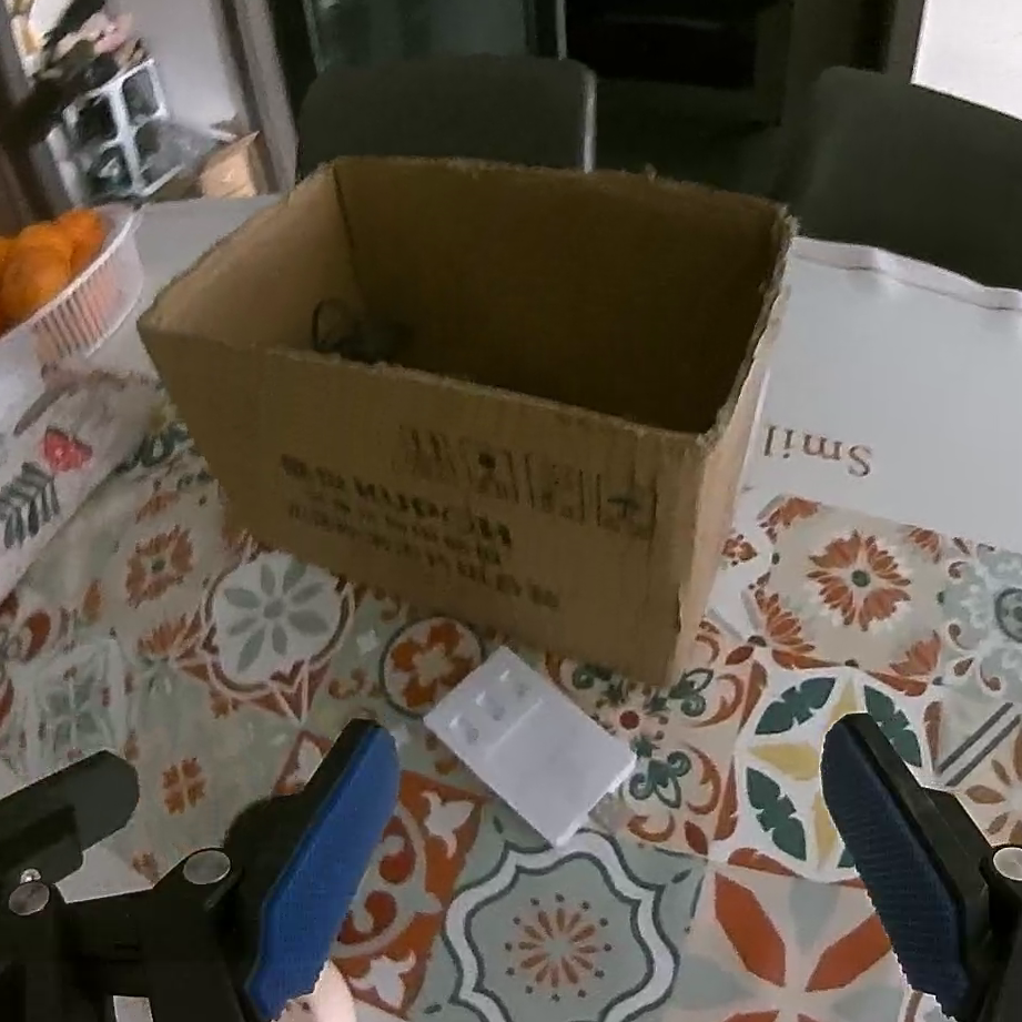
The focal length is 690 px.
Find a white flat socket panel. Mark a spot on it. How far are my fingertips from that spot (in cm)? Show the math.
Where the fingertips would meet: pixel (613, 734), depth ≈ 12.9 cm
White flat socket panel: pixel (532, 759), depth ≈ 25.6 cm
Ahead = object depth - fingertip depth = 25.6 - 12.9 = 12.7 cm
Right of the fingertips ≈ -3.1 cm
Down from the fingertips ≈ 4.7 cm
Straight-line distance = √(ahead² + right² + down²) = √(12.7² + (-3.1)² + 4.7²) = 13.9 cm
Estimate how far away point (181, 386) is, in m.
0.23
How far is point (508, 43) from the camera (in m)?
1.22
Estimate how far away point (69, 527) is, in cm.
34.9
